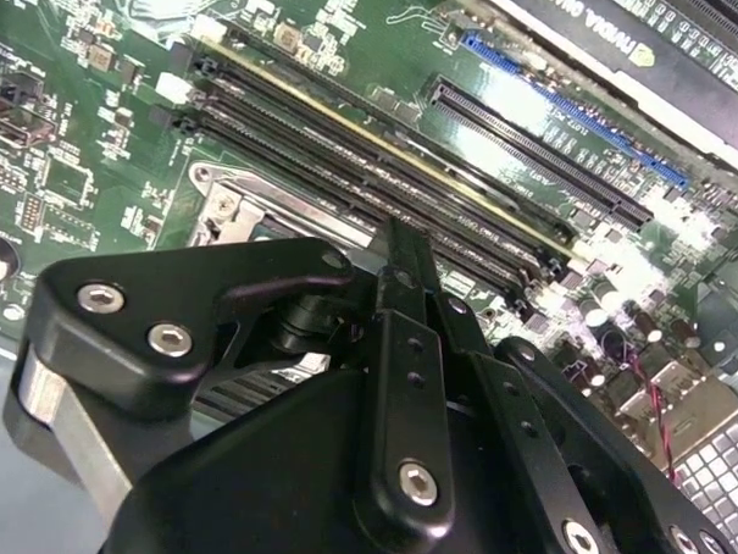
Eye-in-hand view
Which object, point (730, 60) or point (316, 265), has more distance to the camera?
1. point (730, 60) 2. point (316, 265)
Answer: 1
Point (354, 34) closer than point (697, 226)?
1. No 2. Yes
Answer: 2
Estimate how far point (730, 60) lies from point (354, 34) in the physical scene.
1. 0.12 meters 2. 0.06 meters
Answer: 1
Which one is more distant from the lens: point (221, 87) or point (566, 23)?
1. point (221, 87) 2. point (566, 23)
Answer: 1
